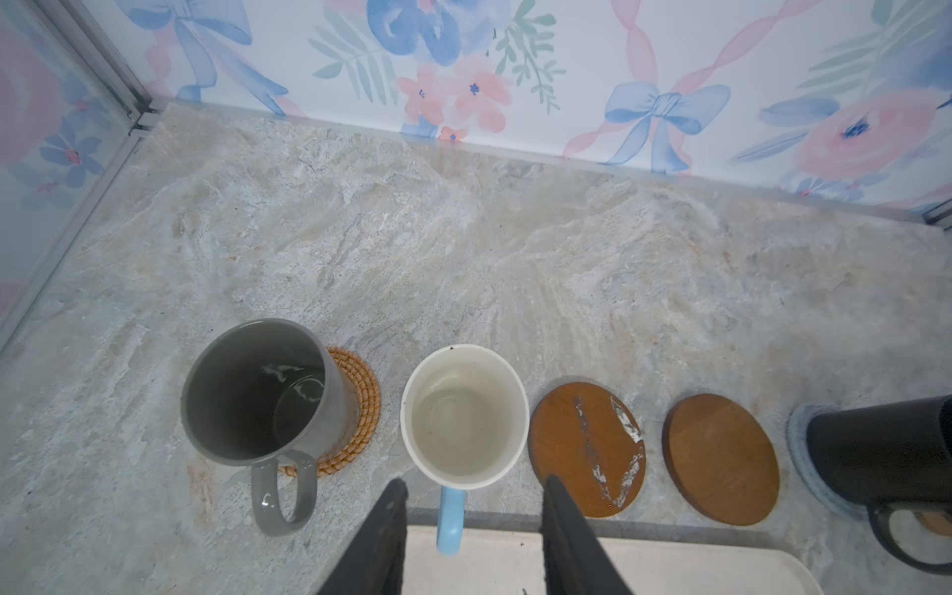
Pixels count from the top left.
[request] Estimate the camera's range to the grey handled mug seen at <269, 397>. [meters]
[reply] ~0.273 metres
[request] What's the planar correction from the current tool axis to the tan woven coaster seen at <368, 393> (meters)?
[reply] left: 0.090 metres, down: 0.121 metres
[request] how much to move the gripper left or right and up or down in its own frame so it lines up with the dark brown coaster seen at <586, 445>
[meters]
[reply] right: 0.112 metres, down: 0.158 metres
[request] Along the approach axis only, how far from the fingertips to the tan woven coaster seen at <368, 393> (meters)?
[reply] ~0.185 metres
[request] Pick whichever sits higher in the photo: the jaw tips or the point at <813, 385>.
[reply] the point at <813, 385>
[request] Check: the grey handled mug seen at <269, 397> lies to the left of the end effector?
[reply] yep
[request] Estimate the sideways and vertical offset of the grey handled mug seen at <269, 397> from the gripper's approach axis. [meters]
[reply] left: 0.160 metres, down: 0.098 metres
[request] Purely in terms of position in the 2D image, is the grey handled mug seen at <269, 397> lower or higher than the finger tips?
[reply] higher
